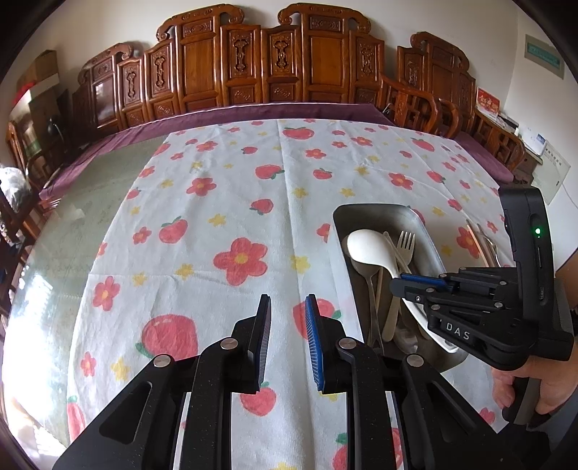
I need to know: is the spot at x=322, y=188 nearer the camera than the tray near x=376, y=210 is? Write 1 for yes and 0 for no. 0
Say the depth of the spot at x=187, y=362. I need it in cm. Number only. 7.3
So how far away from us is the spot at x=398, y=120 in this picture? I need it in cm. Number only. 87.9
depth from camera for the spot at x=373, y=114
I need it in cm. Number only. 93.7
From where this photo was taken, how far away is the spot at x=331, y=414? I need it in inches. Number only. 6.5
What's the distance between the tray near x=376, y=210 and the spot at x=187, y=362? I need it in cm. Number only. 26.6
